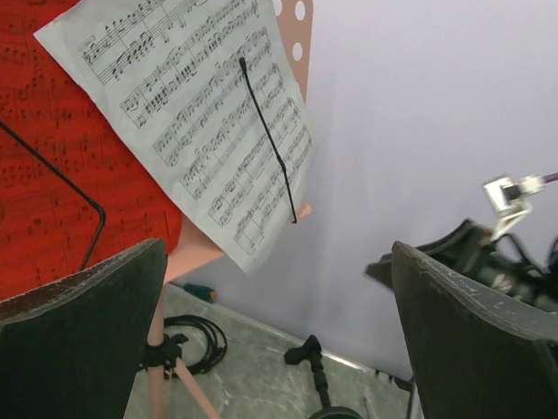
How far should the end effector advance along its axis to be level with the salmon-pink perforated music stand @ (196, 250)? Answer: 0.121 m
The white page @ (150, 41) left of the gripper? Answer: yes
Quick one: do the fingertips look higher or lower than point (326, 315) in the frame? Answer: higher
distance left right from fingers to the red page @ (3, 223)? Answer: 0.179 m left
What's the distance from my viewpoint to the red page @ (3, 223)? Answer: 0.248 m
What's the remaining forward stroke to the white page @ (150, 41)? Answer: 0.200 m
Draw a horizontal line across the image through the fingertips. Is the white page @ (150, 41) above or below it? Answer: above
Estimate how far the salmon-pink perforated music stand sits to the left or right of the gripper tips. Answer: 0.088 m left
